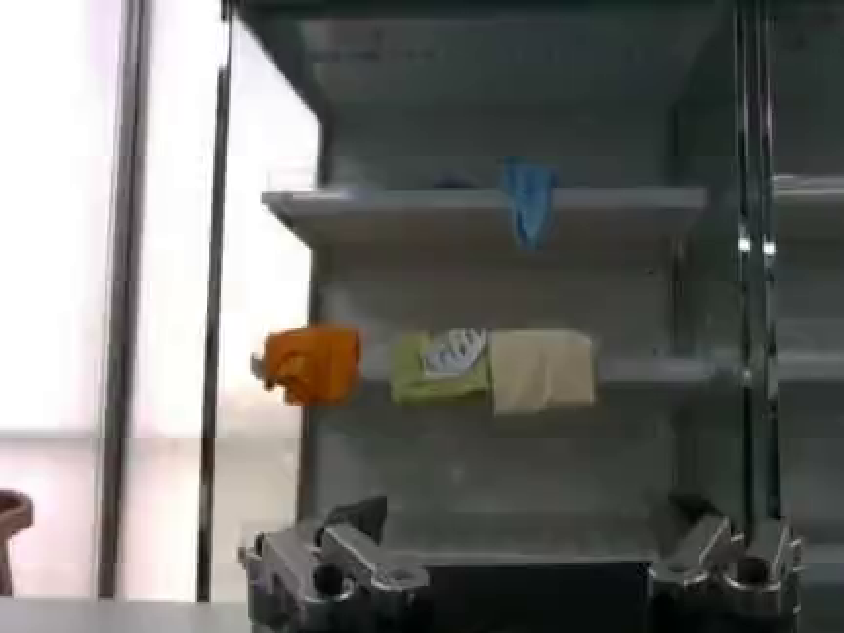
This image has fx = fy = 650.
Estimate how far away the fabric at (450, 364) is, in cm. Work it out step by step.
Actual size ~ 17.8 cm
Opposite edges: (393, 370), (487, 361)
Size in pixels = sqrt((487 - 393)**2 + (370 - 361)**2) = 94 px
Distance from the camera = focal length * actual size / size in pixels = 650 * 17.8 / 94 = 123.1 cm
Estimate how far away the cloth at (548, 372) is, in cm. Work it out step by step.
Actual size ~ 18.9 cm
Opposite edges: (493, 372), (594, 372)
Size in pixels = 594 - 493 = 101 px
Distance from the camera = focal length * actual size / size in pixels = 650 * 18.9 / 101 = 121.6 cm
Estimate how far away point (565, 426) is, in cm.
157.5
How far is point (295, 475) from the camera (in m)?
1.608
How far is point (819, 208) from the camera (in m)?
1.195
